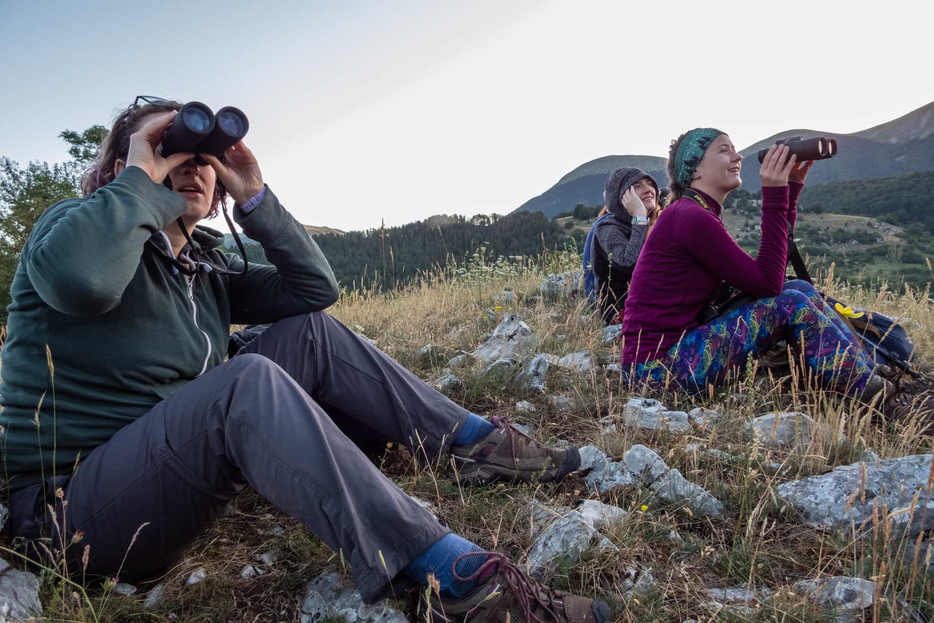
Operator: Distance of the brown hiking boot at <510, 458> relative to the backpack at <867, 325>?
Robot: 123 cm
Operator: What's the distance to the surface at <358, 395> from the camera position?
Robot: 136 cm
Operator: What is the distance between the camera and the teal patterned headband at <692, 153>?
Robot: 197 cm
